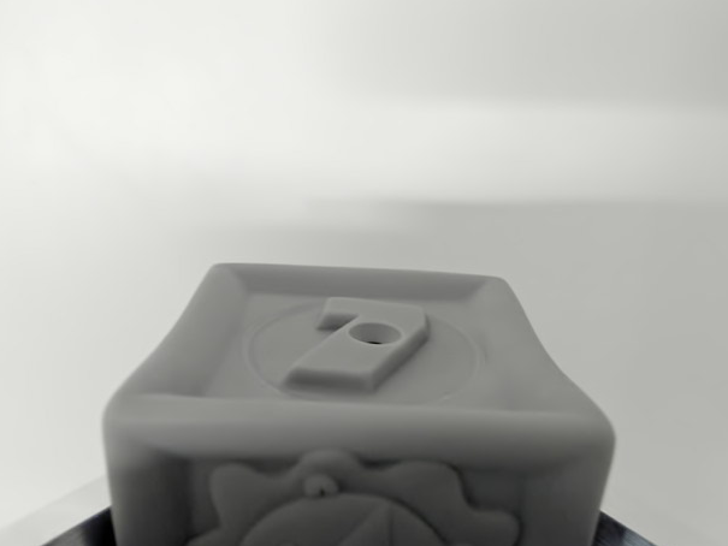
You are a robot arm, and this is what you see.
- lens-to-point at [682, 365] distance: 17 cm.
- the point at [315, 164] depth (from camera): 16 cm.
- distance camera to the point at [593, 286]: 17 cm.
